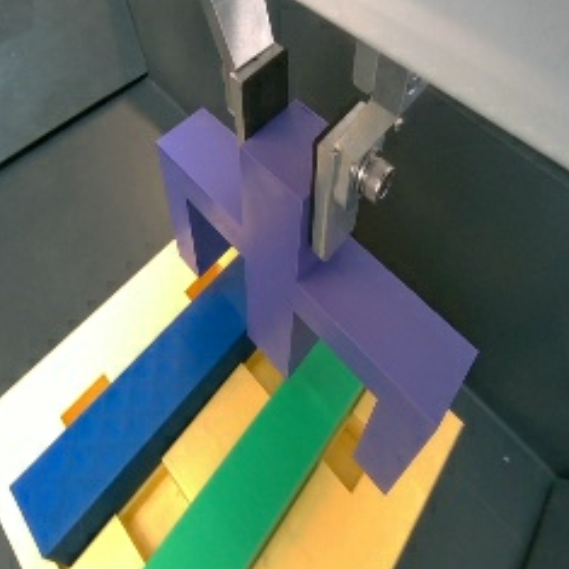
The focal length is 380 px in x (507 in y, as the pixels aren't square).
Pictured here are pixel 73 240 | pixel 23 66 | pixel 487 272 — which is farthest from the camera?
pixel 23 66

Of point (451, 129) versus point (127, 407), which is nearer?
point (127, 407)

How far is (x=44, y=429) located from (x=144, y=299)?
8.9 cm

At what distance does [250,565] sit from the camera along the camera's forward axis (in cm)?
19.6

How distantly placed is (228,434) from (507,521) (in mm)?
216

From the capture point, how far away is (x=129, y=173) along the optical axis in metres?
0.41

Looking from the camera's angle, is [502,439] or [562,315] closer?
[562,315]

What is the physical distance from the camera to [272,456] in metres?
0.21

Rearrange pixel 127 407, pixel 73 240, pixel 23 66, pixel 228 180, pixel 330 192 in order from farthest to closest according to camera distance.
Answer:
pixel 23 66, pixel 73 240, pixel 127 407, pixel 228 180, pixel 330 192

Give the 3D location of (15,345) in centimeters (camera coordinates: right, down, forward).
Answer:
(-22.7, 3.8, 31.1)

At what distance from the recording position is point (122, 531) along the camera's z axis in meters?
0.21

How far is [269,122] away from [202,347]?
0.425 ft

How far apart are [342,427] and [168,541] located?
0.12 metres

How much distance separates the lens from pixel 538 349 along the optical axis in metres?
0.28

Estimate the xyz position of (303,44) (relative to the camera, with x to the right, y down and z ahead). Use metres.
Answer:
(0.016, -0.153, 0.318)

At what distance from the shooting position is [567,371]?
0.27 meters

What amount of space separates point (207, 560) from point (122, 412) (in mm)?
78

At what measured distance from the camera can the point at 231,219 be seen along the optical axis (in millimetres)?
168

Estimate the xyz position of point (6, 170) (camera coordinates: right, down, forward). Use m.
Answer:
(-0.299, -0.092, 0.393)

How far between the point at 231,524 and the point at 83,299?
225 millimetres

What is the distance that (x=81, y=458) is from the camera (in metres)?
0.20

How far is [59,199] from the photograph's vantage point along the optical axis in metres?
0.38

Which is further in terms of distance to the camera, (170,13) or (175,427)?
(170,13)
